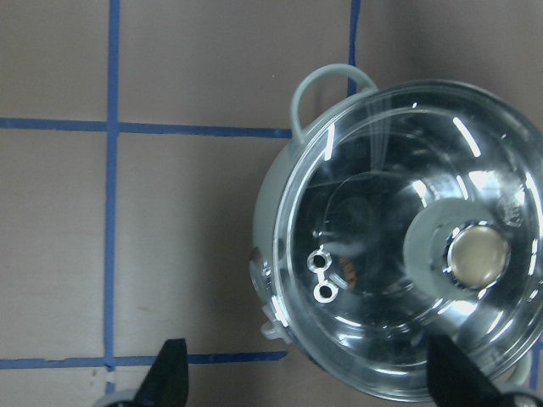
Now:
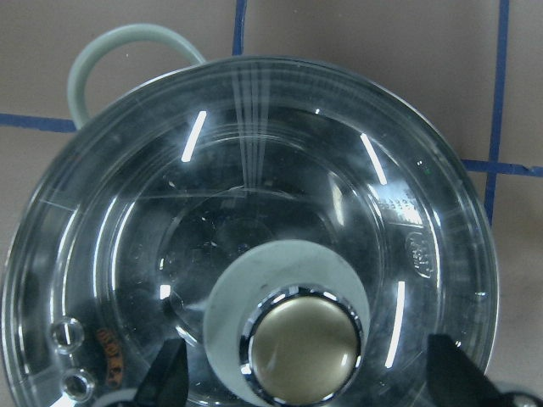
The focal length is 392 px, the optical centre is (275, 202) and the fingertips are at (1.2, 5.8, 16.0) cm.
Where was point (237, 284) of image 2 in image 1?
[424, 226]
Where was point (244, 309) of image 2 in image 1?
[432, 240]
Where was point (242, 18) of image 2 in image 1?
[354, 41]
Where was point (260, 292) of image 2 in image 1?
[440, 229]
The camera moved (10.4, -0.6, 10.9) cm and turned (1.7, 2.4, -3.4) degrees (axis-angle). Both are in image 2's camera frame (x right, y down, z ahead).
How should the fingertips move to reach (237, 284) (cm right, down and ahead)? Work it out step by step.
In image 1: (424, 226)
Lens distortion: small
Corrected for the turn = (424, 226) rotated by (-1.7, -2.4, 3.4) degrees = (404, 245)
Disparity in x = 404 - 237 = 167 px
Pixels from centre = 404 - 275 = 129 px
Depth = (focal length * move right - pixels from centre * move ahead) / disparity = (392 * 10.4 - 129 * 10.9) / 167 = (4076.8 - 1406.1) / 167 = 2670.7 / 167 = 16.0 cm
Right of the camera = (x - centre x) * depth / focal length = (237 - 275) * 16.0 / 392 = -1.6 cm
Down from the camera = (y - centre y) * depth / focal length = (284 - 202) * 16.0 / 392 = 3.3 cm
From the fingertips = (right, down, depth) - fingertips = (-1.6, 3.3, 16.0) - (1.2, 5.8, 16.0) = (-2.8, -2.5, 0.0) cm
If I closed now, would that point be between the fingertips? no
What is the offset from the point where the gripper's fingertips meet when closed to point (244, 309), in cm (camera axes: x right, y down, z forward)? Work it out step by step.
In image 1: (432, 240)
Lens distortion: small
Corrected for the turn = (432, 240) rotated by (-1.7, -2.4, 3.4) degrees = (411, 260)
Disparity in x = 411 - 244 = 167 px
Pixels from centre = 411 - 275 = 136 px
Depth = (focal length * move right - pixels from centre * move ahead) / disparity = (392 * 10.4 - 136 * 10.9) / 167 = (4076.8 - 1482.4) / 167 = 2594.4 / 167 = 15.5 cm
Right of the camera = (x - centre x) * depth / focal length = (244 - 275) * 15.5 / 392 = -1.2 cm
Down from the camera = (y - centre y) * depth / focal length = (309 - 202) * 15.5 / 392 = 4.2 cm
From the fingertips = (right, down, depth) - fingertips = (-1.2, 4.2, 15.5) - (1.2, 5.8, 16.0) = (-2.4, -1.6, -0.5) cm
If I closed now, would that point be between the fingertips? maybe
